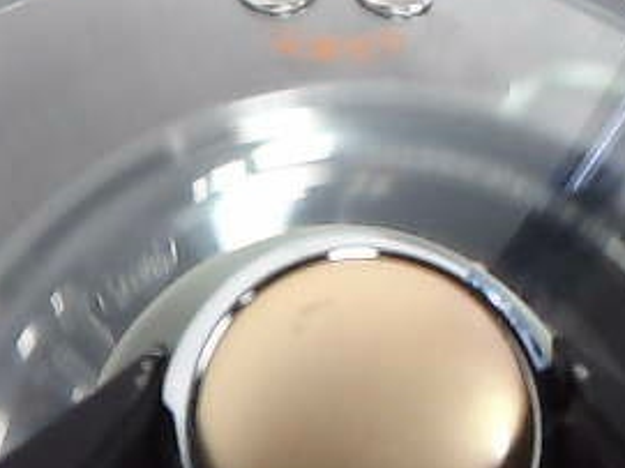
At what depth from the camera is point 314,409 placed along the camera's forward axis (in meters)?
0.109

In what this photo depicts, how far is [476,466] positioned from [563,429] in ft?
0.039

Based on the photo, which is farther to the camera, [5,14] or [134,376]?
[5,14]

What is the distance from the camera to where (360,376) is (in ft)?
0.360

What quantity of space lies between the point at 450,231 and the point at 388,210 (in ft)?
0.041

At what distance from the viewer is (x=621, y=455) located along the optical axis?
9.9 cm

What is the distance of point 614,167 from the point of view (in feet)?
0.641

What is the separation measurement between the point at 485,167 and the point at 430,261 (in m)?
0.088

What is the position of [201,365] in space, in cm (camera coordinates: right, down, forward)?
(-1.2, 1.4, 11.3)

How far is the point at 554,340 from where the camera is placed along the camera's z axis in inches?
5.14

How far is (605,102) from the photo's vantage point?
0.196 meters

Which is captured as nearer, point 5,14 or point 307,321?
point 307,321

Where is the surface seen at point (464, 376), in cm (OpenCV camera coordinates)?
(1.6, 1.5, 11.0)

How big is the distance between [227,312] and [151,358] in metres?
0.016

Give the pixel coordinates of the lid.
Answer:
[296, 139]

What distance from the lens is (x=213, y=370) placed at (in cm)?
11.2

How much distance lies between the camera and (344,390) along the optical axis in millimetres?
109
